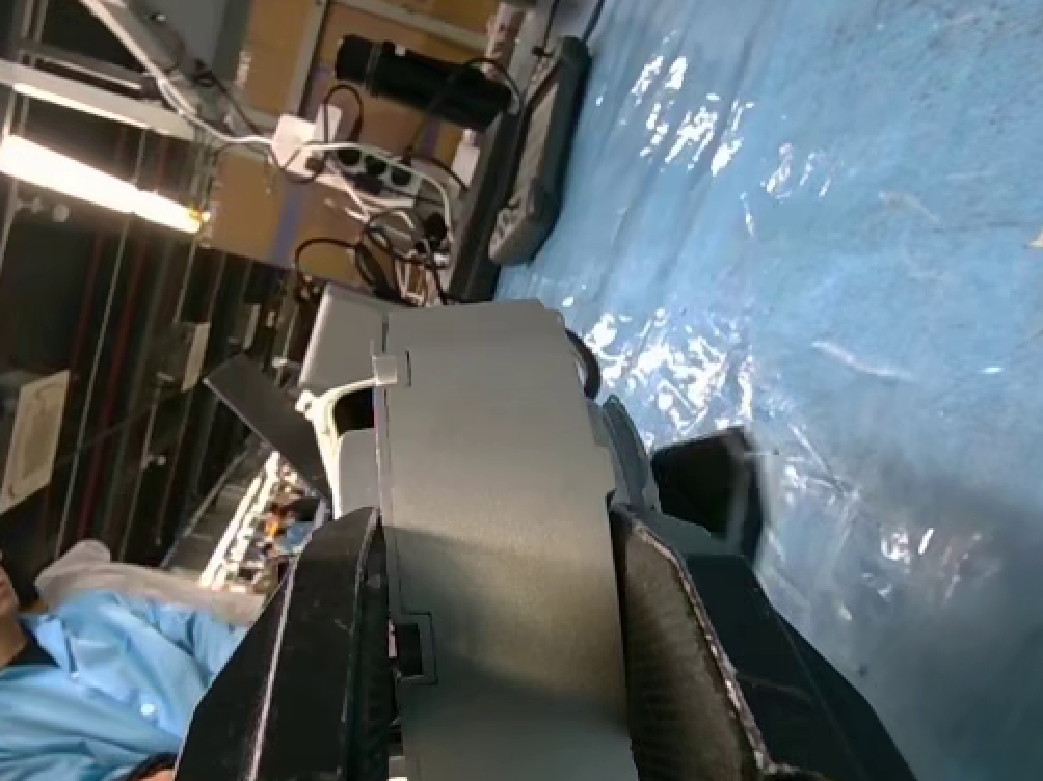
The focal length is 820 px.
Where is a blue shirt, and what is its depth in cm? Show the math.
Pixel: (34, 736)
Opposite edges: (43, 615), (122, 773)
Size in the image = √((122 − 43)² + (773 − 615)²) = 177 px
Real size ≈ 22.6 cm
Distance = focal length × real size / size in the image = 820 × 22.6 / 177 = 104.7 cm
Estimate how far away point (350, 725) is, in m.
0.065
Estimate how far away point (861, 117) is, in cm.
25.5
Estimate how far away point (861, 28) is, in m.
0.271
